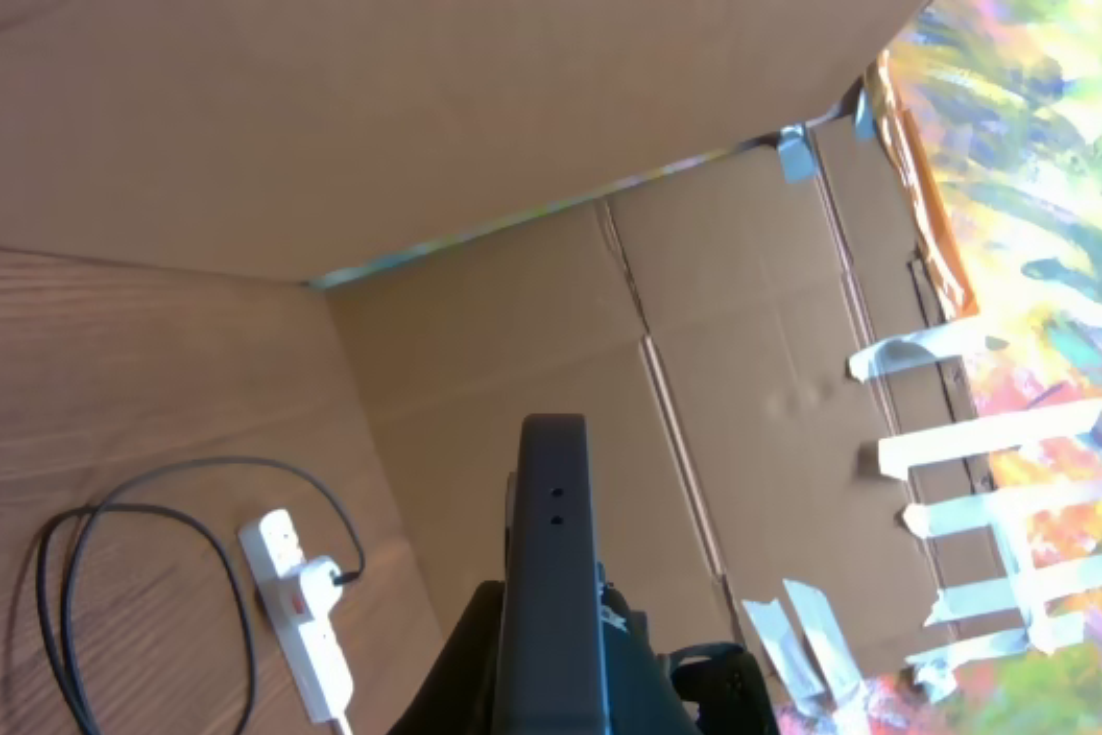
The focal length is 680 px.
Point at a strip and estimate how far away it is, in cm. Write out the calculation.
Pixel: (988, 435)
Edge pixels: (880, 461), (1099, 416)
Span in the image = √((1099 − 880)² + (461 − 416)²) = 224 px
Real span ≈ 32.3 cm
Distance from the camera = focal length × real span / span in the image = 680 × 32.3 / 224 = 98.1 cm
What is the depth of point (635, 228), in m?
0.98
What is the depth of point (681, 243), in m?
0.98
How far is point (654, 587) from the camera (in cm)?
102.2
